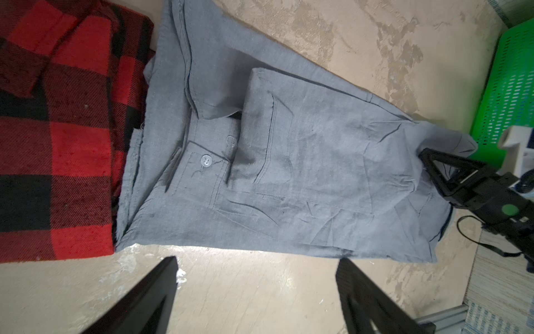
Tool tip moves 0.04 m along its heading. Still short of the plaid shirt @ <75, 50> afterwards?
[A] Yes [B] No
A
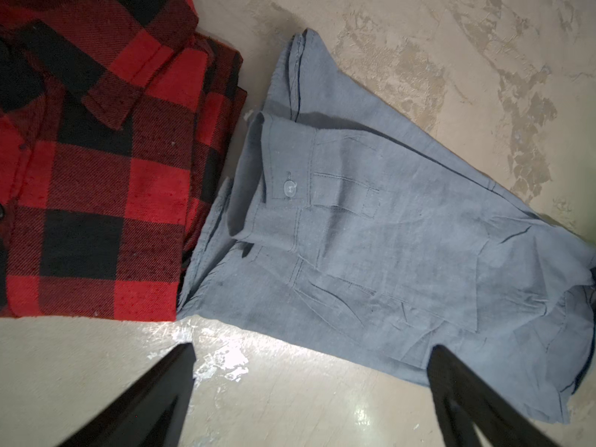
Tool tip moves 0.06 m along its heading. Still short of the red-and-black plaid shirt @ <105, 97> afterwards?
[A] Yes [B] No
A
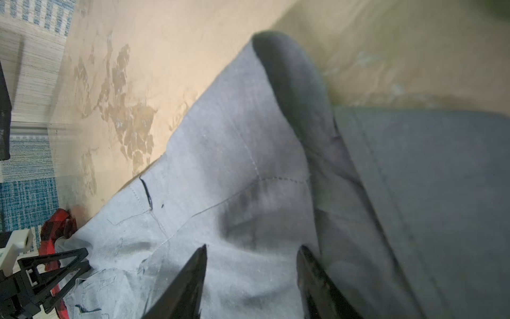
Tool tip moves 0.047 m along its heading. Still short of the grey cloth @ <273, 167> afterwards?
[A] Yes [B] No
B
